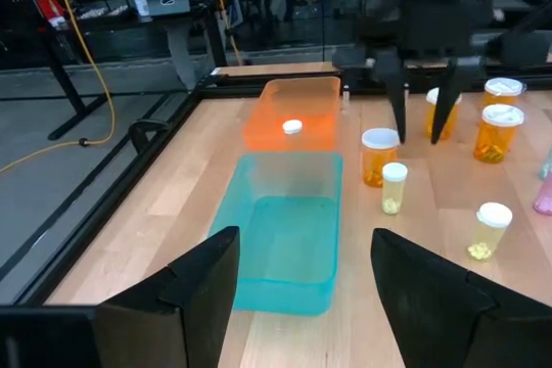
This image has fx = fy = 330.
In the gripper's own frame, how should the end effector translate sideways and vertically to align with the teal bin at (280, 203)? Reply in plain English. To center the teal bin at (280, 203) on the tool axis, the gripper moves 0.8 cm left and 11.5 cm down.
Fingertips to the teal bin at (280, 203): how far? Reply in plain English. Distance from the claw tips to the teal bin at (280, 203) is estimated at 33.0 cm.
